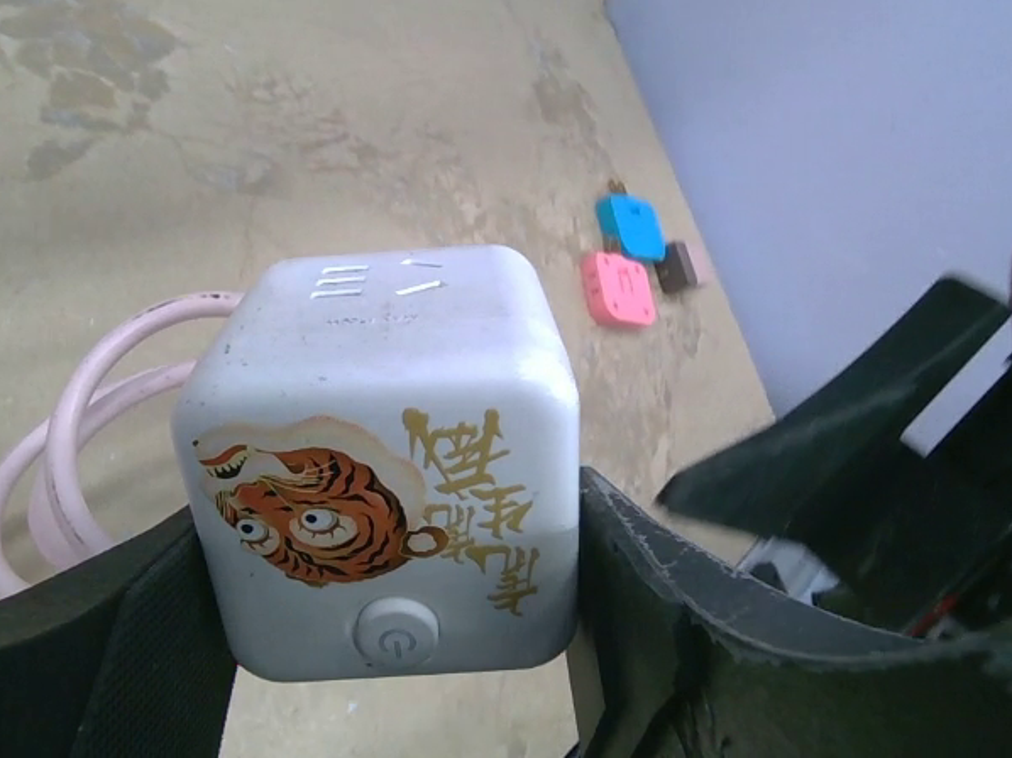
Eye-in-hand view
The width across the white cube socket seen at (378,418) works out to 0.05m.
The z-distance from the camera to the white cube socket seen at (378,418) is 0.09m.
